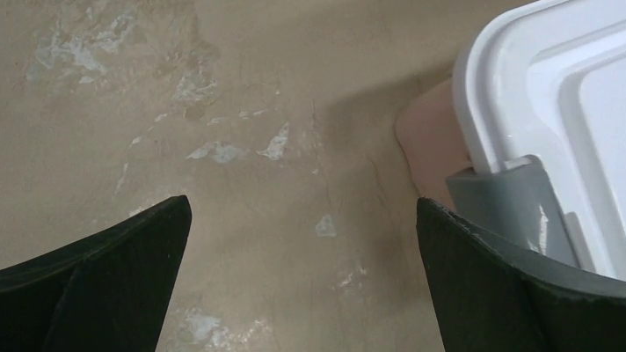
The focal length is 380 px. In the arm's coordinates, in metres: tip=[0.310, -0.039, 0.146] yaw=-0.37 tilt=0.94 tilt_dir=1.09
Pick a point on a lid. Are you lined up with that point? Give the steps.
Lid: pixel (571, 75)
Going straight down, the gripper lands at: (281, 192)
Gap right in the image ≈ 0.104 m
Gap up in the image ≈ 0.051 m
Image right, in the arm's axes = (cos(yaw), sin(yaw)) = (cos(-0.37), sin(-0.37)) = (0.932, -0.362)
Image up, in the arm's axes = (-sin(yaw), cos(yaw)) = (0.362, 0.932)
Move = gap right * image right + gap up * image up = 0.104 * (0.932, -0.362) + 0.051 * (0.362, 0.932) = (0.115, 0.010) m
New position = tip + move = (0.310, -0.039) + (0.115, 0.010) = (0.425, -0.029) m
Length of the move = sqrt(0.115^2 + 0.010^2) = 0.115 m
Lined up (within 0.02 m)? 0.115 >= 0.02, so no
